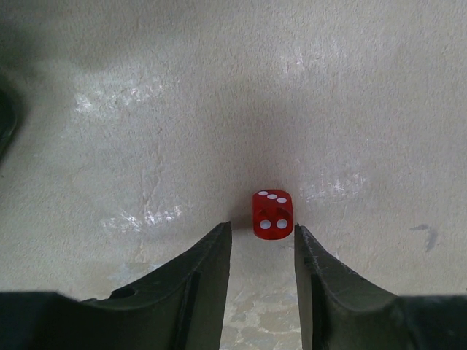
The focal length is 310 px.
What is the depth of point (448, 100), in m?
0.141
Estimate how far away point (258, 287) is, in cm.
17.1
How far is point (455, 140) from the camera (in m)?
0.149
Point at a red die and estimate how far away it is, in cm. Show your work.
Pixel: (273, 209)
Opposite edges: (272, 189), (272, 239)
Span in pixels = 239 − 189 = 50 px
True span ≈ 2.2 cm
Depth = focal length × true span / span in pixels = 310 × 2.2 / 50 = 13.6 cm
